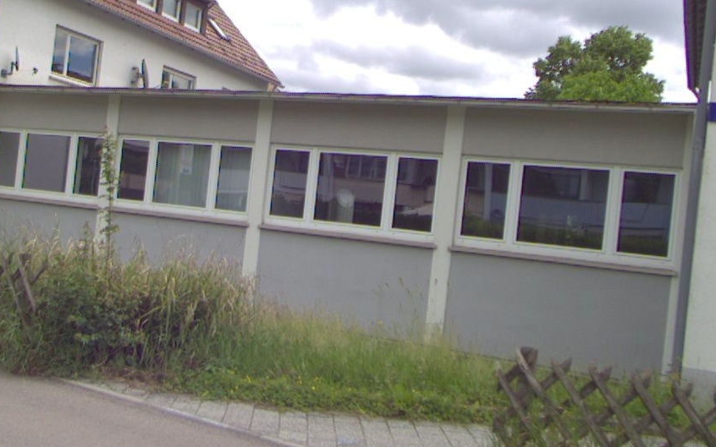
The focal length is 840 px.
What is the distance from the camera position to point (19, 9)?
19.3 metres

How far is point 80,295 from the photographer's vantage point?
21.1ft

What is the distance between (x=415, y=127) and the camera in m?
14.9

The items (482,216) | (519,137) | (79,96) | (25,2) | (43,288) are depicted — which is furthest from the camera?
(482,216)

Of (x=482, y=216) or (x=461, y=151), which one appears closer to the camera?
(x=461, y=151)

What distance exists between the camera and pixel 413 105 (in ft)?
48.9

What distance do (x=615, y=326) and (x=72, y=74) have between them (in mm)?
17634

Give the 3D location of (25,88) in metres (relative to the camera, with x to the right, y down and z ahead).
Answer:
(-7.23, -2.84, 17.36)

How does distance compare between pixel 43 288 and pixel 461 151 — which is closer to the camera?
pixel 43 288

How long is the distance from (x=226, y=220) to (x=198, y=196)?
1131 mm

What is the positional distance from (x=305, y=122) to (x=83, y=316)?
9.78 metres

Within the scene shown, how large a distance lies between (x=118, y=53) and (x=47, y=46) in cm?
289

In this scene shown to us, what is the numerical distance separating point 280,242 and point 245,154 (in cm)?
198

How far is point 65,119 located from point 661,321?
12.3m

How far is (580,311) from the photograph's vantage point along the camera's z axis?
1382 centimetres

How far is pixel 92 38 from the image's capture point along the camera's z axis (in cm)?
2201

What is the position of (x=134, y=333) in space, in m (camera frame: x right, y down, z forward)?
(-1.77, 0.84, 6.45)

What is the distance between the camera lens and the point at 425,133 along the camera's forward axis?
1482 centimetres

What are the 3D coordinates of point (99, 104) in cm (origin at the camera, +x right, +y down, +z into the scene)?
(-557, -247, 1741)

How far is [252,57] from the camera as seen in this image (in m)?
31.1

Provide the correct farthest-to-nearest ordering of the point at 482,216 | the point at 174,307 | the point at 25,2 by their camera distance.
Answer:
the point at 482,216
the point at 25,2
the point at 174,307

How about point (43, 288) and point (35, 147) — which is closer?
point (43, 288)

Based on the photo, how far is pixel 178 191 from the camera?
671 inches
